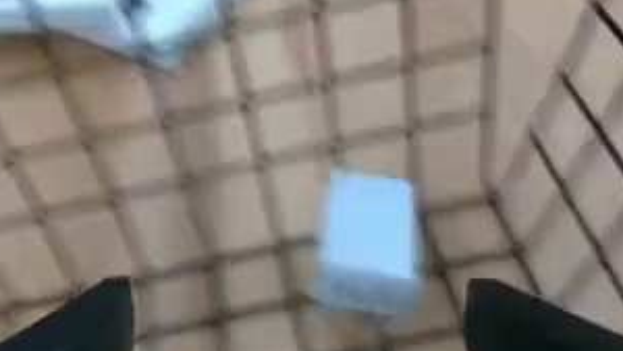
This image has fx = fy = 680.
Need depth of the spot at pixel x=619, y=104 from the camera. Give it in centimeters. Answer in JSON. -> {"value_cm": 29.8}
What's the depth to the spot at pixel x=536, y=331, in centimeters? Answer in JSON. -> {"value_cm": 8.8}
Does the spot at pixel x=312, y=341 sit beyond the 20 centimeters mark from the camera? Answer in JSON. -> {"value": true}
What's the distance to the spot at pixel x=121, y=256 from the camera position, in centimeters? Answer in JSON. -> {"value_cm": 27.5}
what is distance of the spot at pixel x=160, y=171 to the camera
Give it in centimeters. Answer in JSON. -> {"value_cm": 30.0}
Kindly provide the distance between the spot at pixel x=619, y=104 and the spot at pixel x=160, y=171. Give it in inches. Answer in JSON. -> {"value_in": 7.8}
